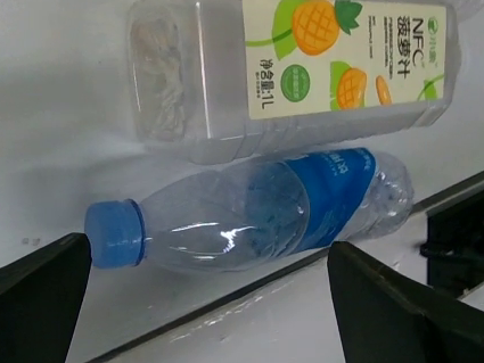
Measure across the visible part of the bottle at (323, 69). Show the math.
True size ~ 19.1 cm
Endpoints: (130, 69), (457, 69)
Size in the image = 457 - 130 = 327 px
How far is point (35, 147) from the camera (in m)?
0.226
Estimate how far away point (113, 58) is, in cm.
23.7
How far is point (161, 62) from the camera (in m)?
0.209
